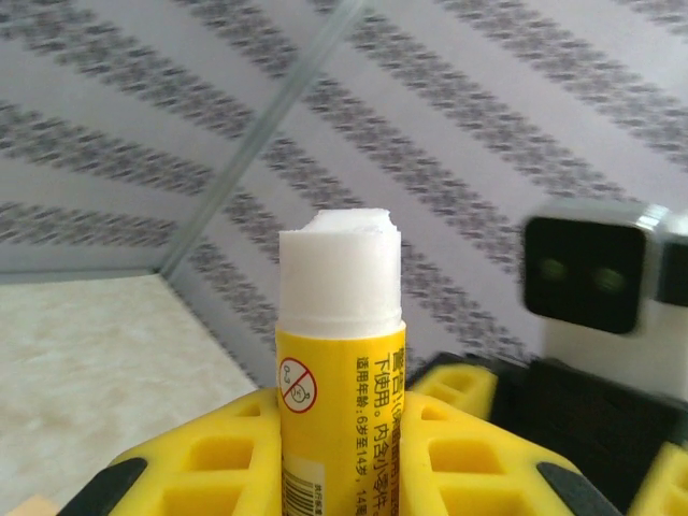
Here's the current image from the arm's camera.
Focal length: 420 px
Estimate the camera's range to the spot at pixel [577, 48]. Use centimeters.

around 63.7 cm

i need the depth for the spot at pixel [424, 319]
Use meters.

around 0.729 m

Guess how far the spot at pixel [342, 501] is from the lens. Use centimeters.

around 7.4 cm

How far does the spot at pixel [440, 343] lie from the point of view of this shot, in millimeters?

around 720 mm

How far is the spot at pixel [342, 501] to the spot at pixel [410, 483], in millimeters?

around 18 mm

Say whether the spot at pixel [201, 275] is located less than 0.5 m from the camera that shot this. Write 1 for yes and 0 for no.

0

